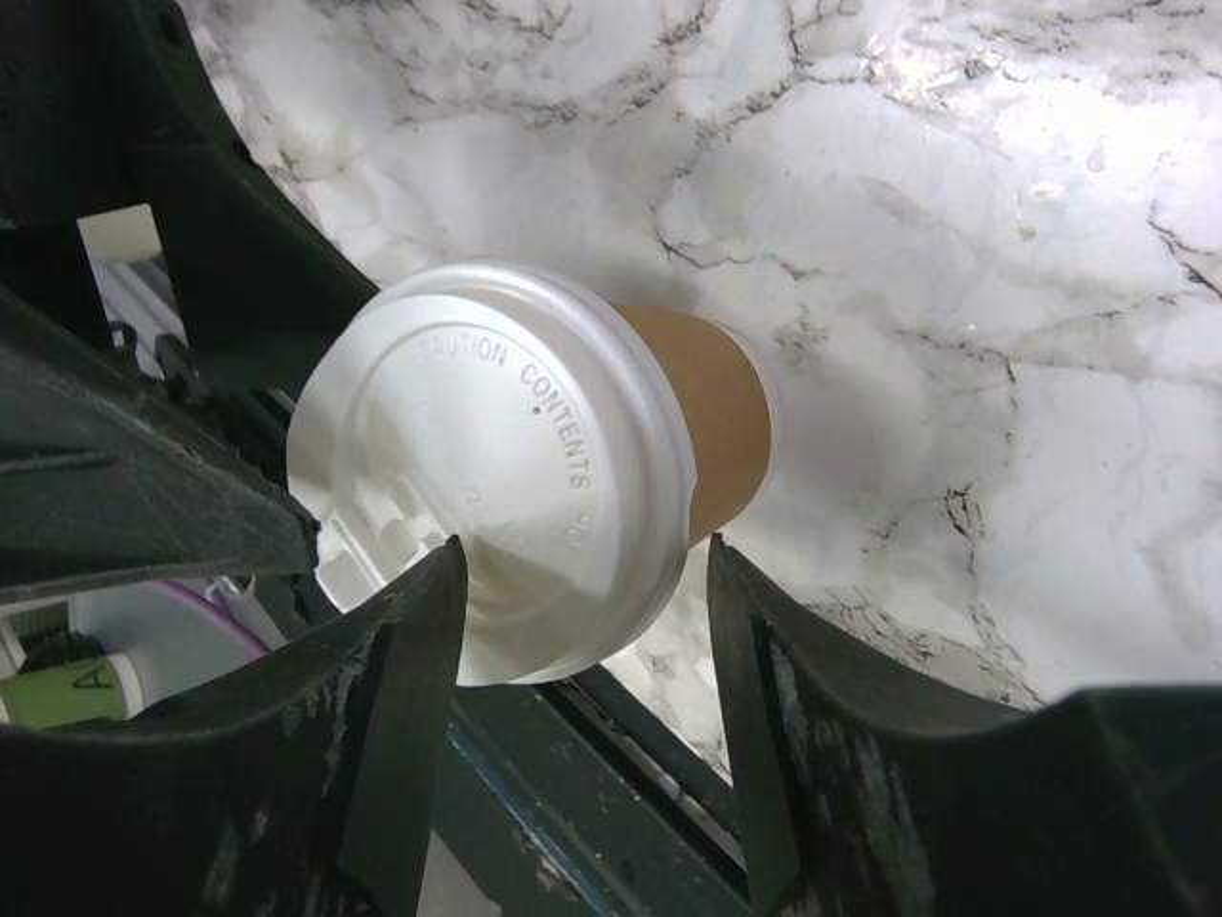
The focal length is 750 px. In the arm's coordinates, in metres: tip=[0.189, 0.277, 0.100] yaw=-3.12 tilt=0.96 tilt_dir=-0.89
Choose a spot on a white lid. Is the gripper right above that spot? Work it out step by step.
White lid: at (489, 405)
Going straight down, the gripper lands at: (585, 561)
Error right in the picture ≈ -0.011 m
Error up in the picture ≈ 0.031 m
Picture right, in the arm's axes = (cos(yaw), sin(yaw)) = (cos(-3.12), sin(-3.12)) = (-1.000, -0.022)
Picture up, in the arm's axes = (-sin(yaw), cos(yaw)) = (0.022, -1.000)
Move = error right * picture right + error up * picture up = -0.011 * (-1.000, -0.022) + 0.031 * (0.022, -1.000) = (0.012, -0.031) m
New position = tip + move = (0.189, 0.277) + (0.012, -0.031) = (0.201, 0.246) m
Distance to move = sqrt(0.012^2 + (-0.031)^2) = 0.033 m
Lined up (within 0.02 m)? 0.033 >= 0.02, so no
